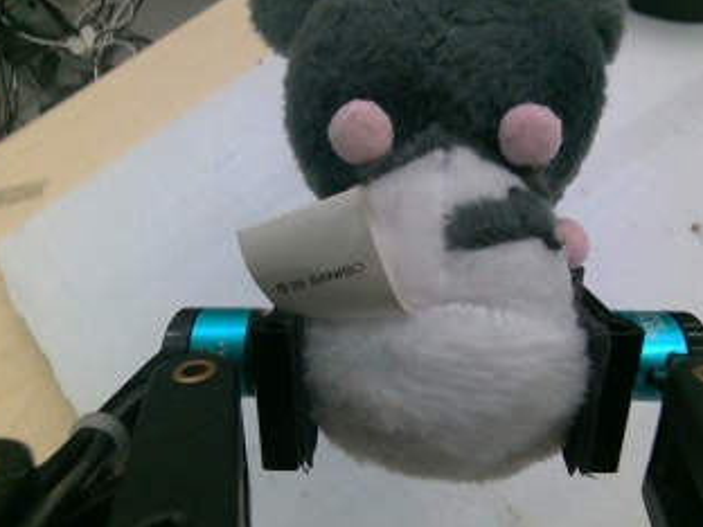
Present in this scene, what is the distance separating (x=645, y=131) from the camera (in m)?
0.260

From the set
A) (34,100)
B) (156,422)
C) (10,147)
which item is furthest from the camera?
(34,100)

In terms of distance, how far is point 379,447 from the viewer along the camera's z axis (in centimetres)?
8.1

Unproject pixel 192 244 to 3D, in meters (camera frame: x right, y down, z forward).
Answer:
(-0.087, -0.010, 0.273)

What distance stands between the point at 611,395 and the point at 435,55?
2.43 inches

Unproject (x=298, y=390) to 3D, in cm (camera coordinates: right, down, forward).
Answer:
(-0.9, 2.2, 8.4)

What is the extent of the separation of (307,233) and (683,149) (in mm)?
259

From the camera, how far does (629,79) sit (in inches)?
10.69

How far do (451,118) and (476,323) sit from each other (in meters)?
0.032

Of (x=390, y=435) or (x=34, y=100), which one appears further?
(x=34, y=100)

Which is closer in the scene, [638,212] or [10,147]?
[638,212]

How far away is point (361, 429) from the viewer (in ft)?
0.266

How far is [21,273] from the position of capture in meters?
0.281

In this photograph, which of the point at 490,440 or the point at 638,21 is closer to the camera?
the point at 490,440

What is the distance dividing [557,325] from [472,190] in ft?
0.085

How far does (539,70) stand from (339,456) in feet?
0.643

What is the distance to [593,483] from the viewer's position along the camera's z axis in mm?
207

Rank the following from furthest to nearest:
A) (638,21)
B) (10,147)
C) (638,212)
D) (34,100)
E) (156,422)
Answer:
(34,100), (10,147), (638,21), (638,212), (156,422)

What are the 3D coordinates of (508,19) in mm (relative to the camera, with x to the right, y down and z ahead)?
(24, -37, 73)

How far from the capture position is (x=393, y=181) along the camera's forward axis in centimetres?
7.8

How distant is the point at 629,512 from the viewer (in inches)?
7.94

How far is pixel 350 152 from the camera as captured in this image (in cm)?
7.9

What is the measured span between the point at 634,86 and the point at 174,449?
305 millimetres
